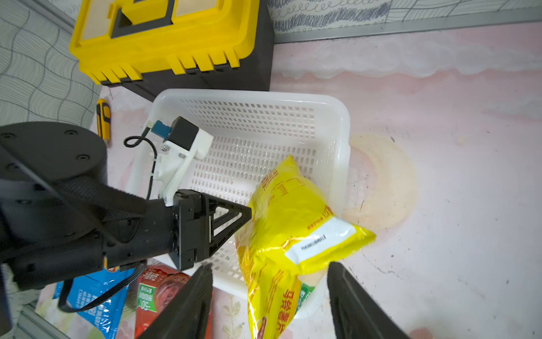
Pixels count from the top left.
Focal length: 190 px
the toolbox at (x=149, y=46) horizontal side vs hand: left
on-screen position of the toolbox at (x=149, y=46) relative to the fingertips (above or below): above
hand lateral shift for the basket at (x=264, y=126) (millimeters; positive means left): 10
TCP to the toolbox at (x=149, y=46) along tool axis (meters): 0.28
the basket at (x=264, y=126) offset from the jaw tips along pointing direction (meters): 0.28
